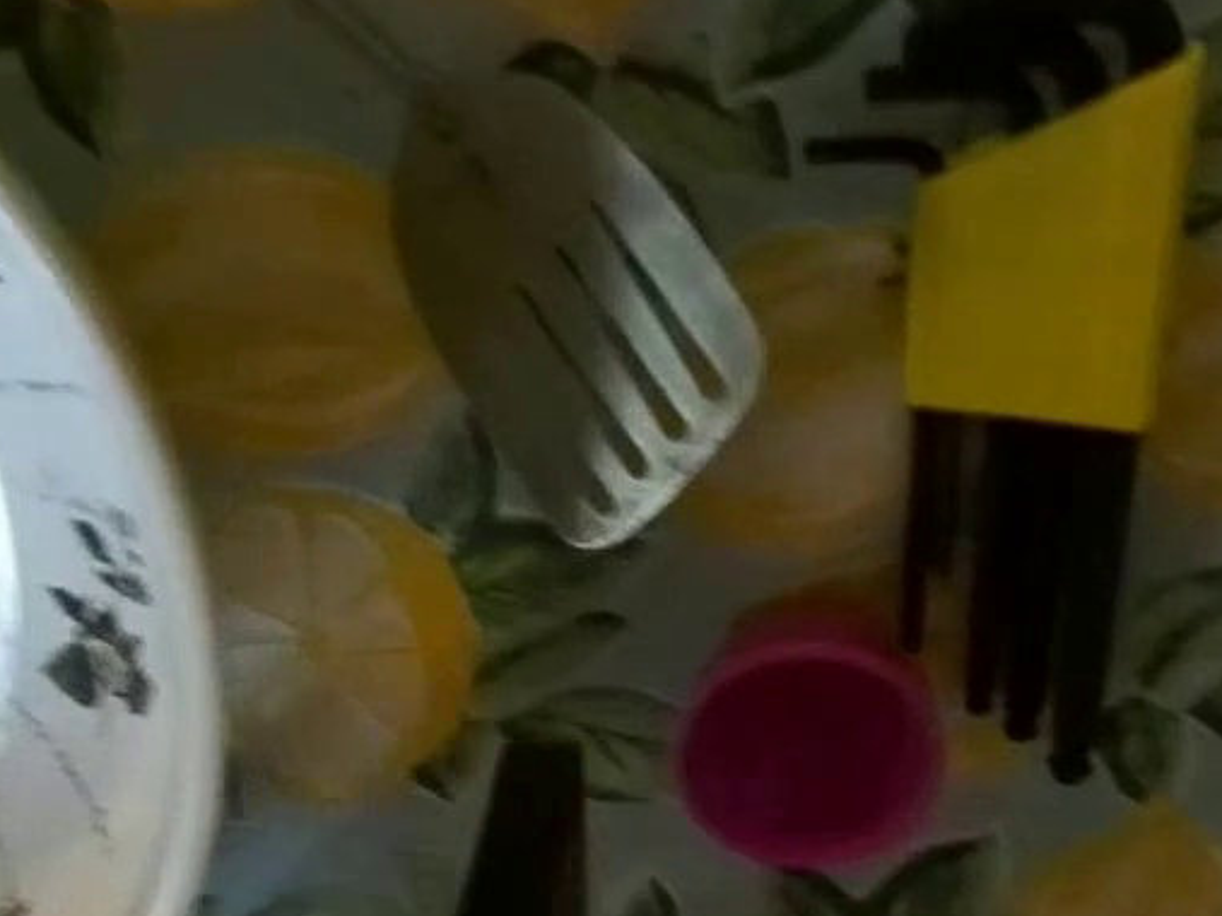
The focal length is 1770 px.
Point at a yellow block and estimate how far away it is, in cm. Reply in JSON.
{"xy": [1042, 244], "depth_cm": 34.0}
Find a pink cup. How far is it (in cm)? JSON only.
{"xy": [806, 755], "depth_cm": 39.7}
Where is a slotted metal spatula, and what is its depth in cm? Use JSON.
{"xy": [582, 309], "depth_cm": 35.9}
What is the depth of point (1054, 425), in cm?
36.4
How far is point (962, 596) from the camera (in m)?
0.397
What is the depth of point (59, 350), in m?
0.326
